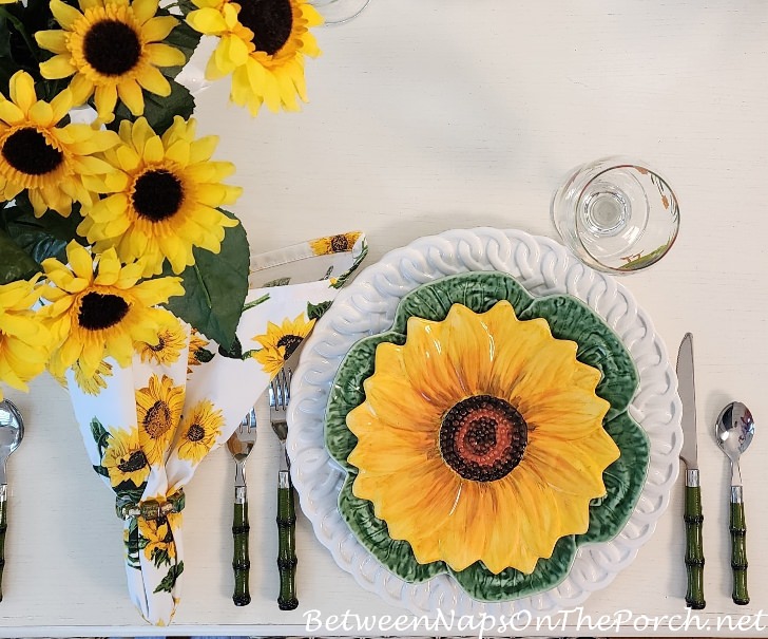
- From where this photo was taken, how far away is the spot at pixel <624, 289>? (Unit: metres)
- Approximately 0.873m.
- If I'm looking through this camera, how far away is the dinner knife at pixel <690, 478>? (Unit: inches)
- I'd estimate 35.0in.
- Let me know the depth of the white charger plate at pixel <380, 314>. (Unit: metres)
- The camera is 0.868m from the white charger plate at pixel <380, 314>.
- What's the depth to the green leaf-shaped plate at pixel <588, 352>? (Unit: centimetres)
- Roughly 85.9cm from the viewpoint.
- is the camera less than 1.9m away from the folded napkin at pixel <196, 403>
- Yes.
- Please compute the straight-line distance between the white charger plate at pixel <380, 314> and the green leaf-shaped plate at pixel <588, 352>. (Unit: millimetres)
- It's about 175mm.
